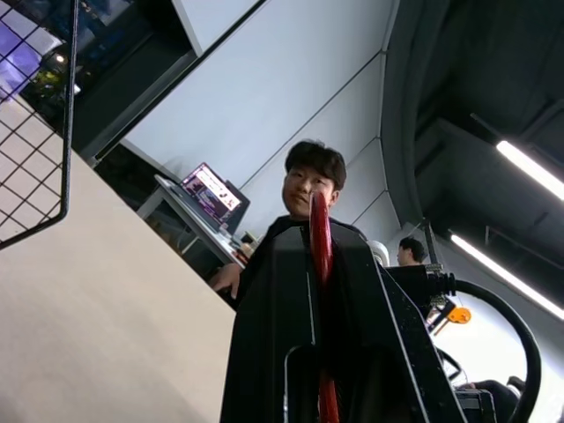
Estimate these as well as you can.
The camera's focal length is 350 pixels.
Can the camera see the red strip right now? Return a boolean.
true
